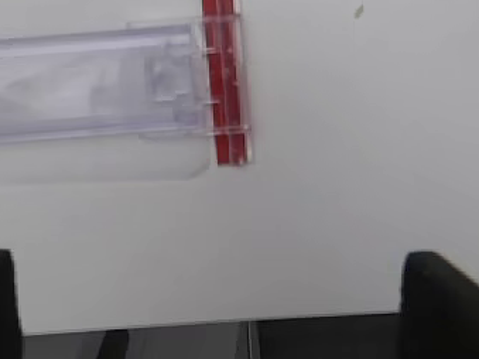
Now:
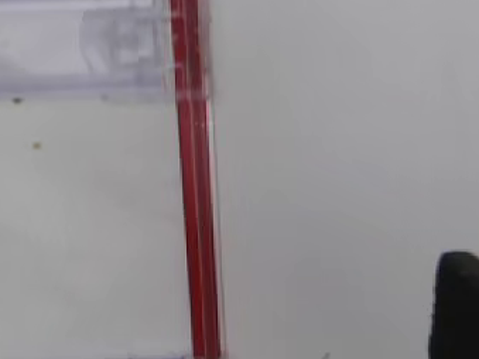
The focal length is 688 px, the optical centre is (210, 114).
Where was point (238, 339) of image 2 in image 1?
out of view
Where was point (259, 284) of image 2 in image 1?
out of view
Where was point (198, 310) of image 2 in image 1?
out of view
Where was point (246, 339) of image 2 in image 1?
out of view
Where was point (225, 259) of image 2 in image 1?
out of view
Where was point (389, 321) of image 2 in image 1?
out of view
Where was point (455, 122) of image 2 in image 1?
out of view
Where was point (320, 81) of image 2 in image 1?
out of view
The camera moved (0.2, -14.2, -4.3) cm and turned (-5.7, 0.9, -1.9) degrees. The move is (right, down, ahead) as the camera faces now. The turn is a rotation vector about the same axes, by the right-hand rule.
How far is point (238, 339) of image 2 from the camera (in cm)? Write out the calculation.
Same point in image 1: out of view, so can't triangulate
Depth: about 25.7 cm
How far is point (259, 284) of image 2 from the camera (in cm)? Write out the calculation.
Same point in image 1: out of view, so can't triangulate
Depth: about 25.0 cm
